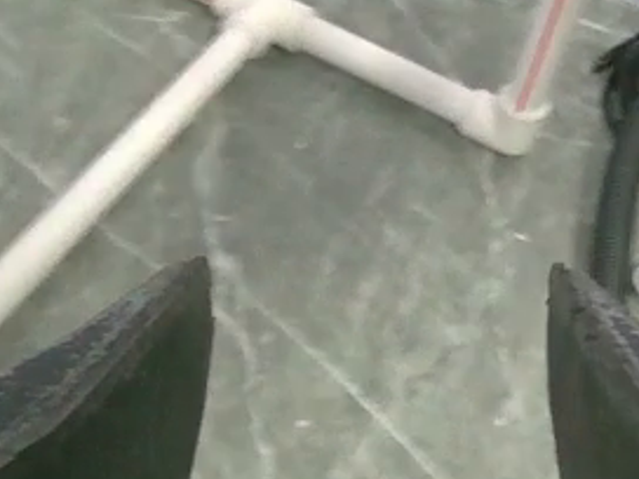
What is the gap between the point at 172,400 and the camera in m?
0.130

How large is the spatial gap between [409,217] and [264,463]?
0.184m

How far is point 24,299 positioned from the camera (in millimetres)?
566

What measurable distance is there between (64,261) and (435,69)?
29.0 cm

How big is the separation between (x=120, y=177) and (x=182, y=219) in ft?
0.142

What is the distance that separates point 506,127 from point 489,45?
113mm

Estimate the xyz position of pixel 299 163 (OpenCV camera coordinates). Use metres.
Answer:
(-0.011, -0.050, 0.653)

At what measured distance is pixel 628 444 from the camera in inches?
3.57

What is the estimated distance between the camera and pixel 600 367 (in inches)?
4.09

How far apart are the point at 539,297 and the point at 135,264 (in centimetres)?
24.0

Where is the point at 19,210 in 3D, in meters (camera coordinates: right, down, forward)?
(-0.172, -0.018, 0.611)

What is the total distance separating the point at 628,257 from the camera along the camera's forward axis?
0.610 metres

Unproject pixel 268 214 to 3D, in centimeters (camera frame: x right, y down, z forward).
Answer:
(-2.9, -1.6, 62.7)

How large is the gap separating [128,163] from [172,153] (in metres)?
0.041

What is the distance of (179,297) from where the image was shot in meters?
0.133

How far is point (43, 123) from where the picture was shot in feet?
2.129

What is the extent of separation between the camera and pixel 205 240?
611 millimetres

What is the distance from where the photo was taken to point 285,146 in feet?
2.160
